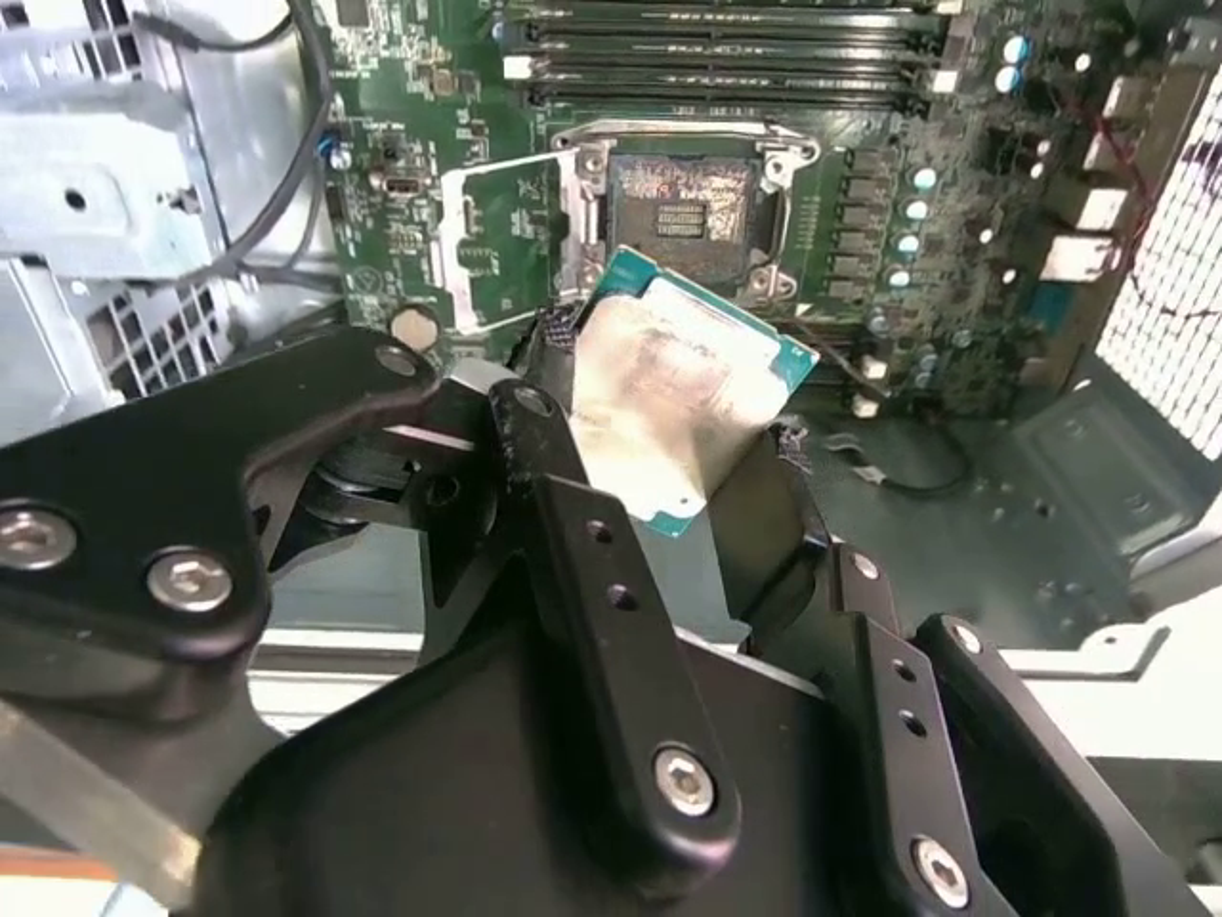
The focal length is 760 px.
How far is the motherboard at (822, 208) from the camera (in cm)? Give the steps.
Real size: about 30.1 cm
Edges: (329, 208), (1123, 208)
Apparent size = 1123 - 329 = 794 px
Depth = focal length * real size / apparent size = 760 * 30.1 / 794 = 28.8 cm
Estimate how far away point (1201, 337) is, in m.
0.241
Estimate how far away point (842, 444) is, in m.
0.339
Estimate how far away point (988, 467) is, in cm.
31.8
